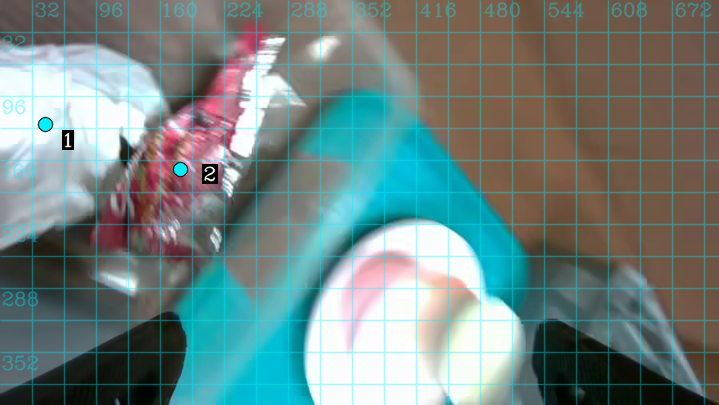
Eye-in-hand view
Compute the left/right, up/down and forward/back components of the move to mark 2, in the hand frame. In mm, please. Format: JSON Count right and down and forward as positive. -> {"right_mm": -96, "down_mm": -3, "forward_mm": 112}
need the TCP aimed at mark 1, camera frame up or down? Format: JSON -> {"answer": "up"}
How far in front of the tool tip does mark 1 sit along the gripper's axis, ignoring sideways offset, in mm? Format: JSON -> {"answer_mm": 77}
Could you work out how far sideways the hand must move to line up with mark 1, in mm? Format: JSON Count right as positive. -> {"right_mm": -129}
